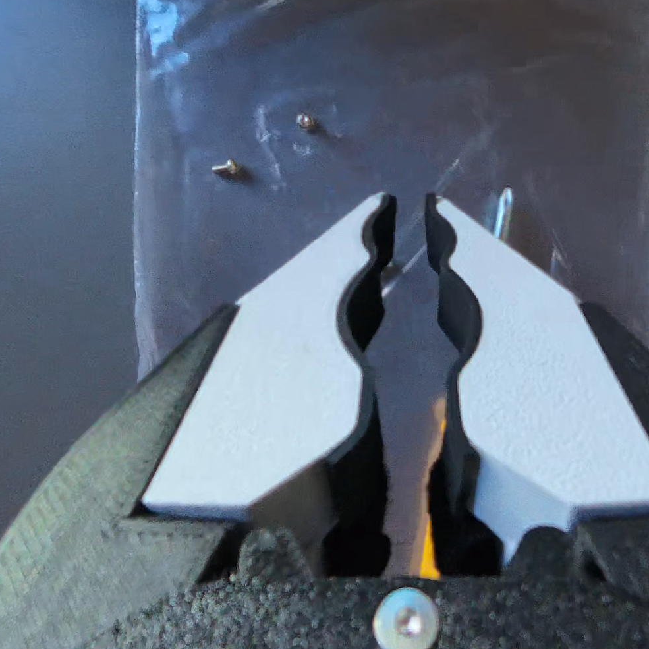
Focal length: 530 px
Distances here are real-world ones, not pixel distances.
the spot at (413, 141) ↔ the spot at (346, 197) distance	29 millimetres
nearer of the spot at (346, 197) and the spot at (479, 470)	The spot at (479, 470)
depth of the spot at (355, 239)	113 millimetres
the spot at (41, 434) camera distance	192 millimetres
